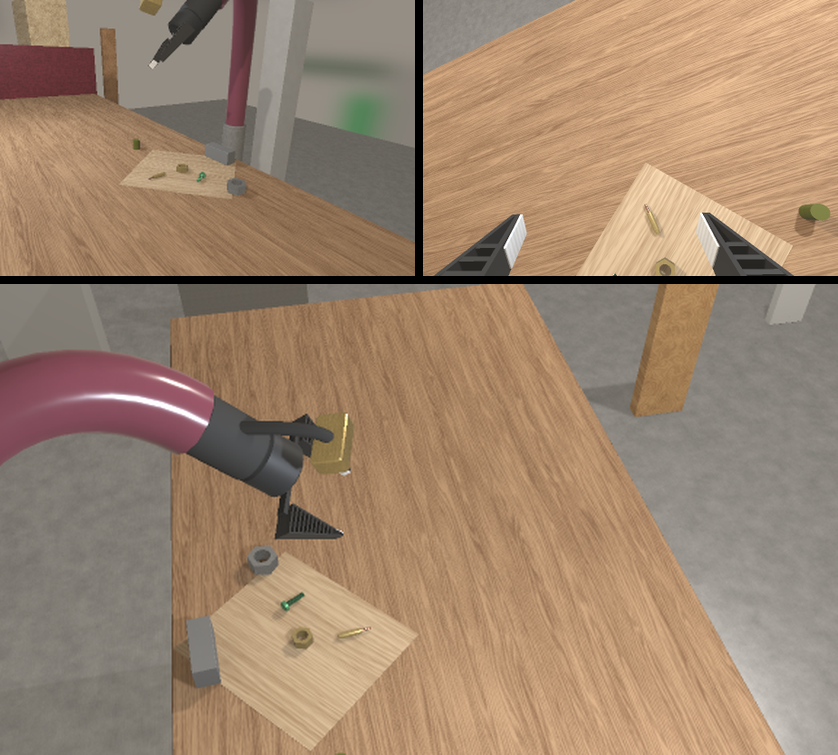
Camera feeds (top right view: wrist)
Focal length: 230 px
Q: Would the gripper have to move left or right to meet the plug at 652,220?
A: right
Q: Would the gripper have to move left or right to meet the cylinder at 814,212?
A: right
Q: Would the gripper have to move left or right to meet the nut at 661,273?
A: right
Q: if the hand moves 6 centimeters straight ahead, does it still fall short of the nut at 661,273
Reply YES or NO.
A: YES
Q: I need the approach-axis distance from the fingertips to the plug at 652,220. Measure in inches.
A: roughly 7.0 inches
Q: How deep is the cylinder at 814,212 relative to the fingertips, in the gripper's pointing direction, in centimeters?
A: roughly 13.4 centimeters
